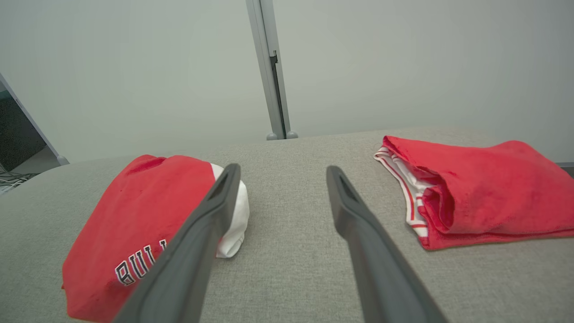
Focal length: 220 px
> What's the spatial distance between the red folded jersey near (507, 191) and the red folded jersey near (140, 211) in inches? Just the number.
13.9
